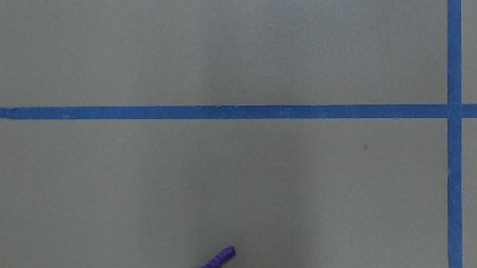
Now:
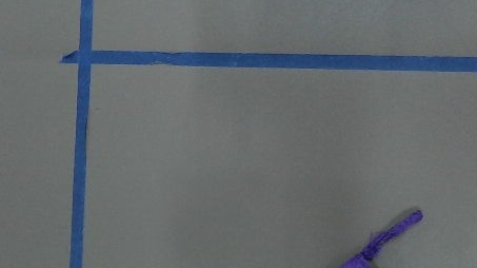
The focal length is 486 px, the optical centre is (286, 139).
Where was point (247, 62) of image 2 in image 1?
[78, 115]
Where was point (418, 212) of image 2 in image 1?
[231, 248]
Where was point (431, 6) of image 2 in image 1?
[237, 61]
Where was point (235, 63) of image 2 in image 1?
[66, 116]
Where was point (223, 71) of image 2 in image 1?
[56, 123]
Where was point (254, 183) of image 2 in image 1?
[85, 225]
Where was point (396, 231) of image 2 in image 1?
[211, 265]
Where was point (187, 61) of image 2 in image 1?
[24, 115]
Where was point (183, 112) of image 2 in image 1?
[21, 162]
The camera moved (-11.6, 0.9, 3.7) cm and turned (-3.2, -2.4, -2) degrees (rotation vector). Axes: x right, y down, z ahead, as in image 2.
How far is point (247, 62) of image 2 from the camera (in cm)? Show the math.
Match in image 1: (78, 115)
Lens distortion: small
Without the rotation = (78, 115) rotated by (3.2, 2.4, 2) degrees = (102, 82)
Parallax in x = 102 - 247 = -145 px
Pixels from centre = 102 - 286 = -184 px
Depth = (focal length × move right - pixels from centre × move ahead) / parallax = (486 × (-11.6) - (-184) × 3.7) / (-145) = (-5637.6 - (-680.8)) / (-145) = -4956.8 / (-145) = 34.2 cm
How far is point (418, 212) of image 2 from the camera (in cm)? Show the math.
Match in image 1: (231, 248)
Lens distortion: small
Without the rotation = (231, 248) rotated by (3.2, 2.4, 2) degrees = (249, 218)
Parallax in x = 249 - 418 = -169 px
Pixels from centre = 249 - 286 = -37 px
Depth = (focal length × move right - pixels from centre × move ahead) / parallax = (486 × (-11.6) - (-37) × 3.7) / (-169) = (-5637.6 - (-136.9)) / (-169) = -5500.7 / (-169) = 32.5 cm
